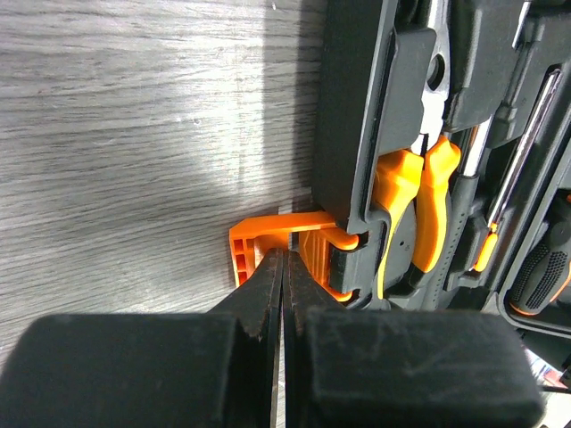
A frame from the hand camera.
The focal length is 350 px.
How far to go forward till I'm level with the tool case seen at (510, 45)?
roughly 5.5cm
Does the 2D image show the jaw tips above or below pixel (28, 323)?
above
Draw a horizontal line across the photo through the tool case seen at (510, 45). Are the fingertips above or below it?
below
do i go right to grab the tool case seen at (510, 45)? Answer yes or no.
yes
